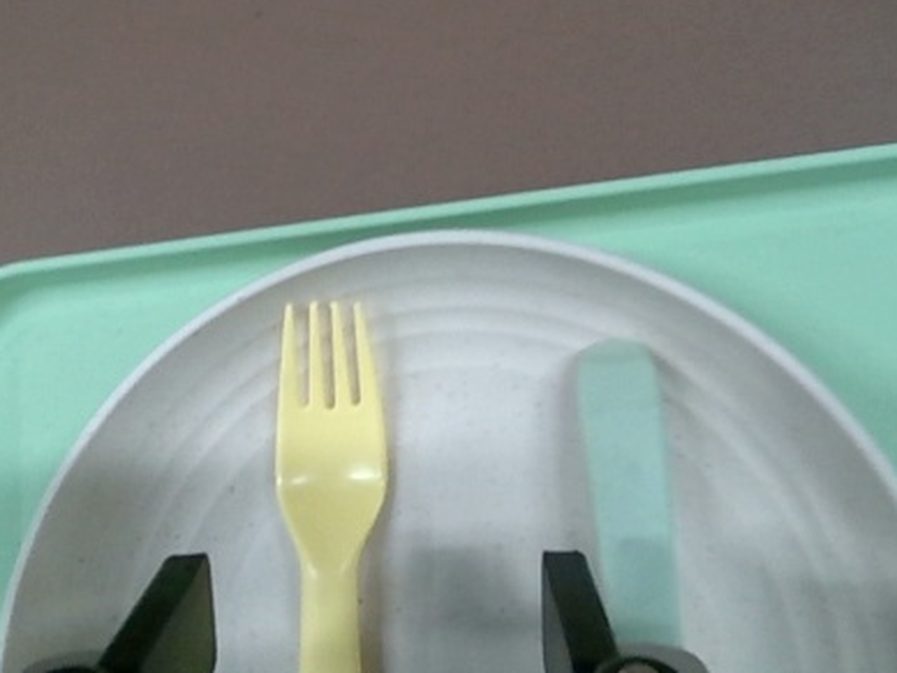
- max dimension of the pale green spoon handle: 6.1 cm
- object width the pale green spoon handle: 1.6 cm
- measured depth of the fork: 20.2 cm
- sensor-to-pale green spoon handle distance: 18.3 cm
- the plate at (479, 380) ↔ the fork at (331, 472) distance: 4.0 cm
